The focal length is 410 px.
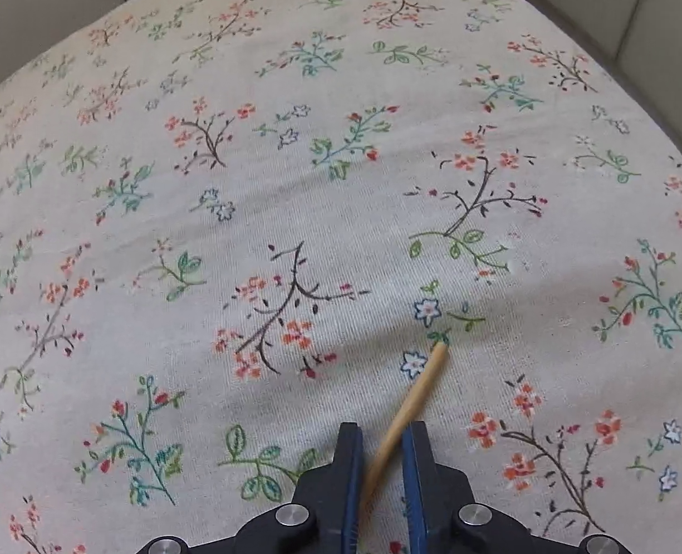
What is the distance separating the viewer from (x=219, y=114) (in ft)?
0.639

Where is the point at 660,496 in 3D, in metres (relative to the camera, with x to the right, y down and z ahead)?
(0.106, 0.071, 0.094)

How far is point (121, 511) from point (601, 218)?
0.211 meters

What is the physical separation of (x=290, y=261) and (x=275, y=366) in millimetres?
39

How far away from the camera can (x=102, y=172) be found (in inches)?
7.55

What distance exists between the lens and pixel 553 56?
0.193 metres

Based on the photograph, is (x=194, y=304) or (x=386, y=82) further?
(x=386, y=82)

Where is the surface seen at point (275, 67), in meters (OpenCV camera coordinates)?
(-0.038, -0.116, 0.208)

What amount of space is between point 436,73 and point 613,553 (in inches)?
8.23

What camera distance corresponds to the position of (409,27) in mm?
215

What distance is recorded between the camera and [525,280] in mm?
133

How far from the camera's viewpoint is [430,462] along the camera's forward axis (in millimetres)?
80

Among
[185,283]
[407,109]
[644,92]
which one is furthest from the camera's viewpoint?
[644,92]

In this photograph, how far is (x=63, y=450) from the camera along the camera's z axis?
0.411ft

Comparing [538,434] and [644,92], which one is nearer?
[538,434]

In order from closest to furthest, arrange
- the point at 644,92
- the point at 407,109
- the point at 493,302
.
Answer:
the point at 493,302 < the point at 407,109 < the point at 644,92

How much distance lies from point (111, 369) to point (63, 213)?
0.102 meters

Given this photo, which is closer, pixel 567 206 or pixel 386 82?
pixel 567 206

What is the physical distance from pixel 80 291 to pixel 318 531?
15.6 centimetres

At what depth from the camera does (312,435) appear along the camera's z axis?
0.394 feet

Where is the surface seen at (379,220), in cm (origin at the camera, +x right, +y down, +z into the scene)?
(1.4, -2.1, 15.3)

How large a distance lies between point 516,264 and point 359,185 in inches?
2.64

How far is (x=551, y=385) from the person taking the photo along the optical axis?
0.383 feet
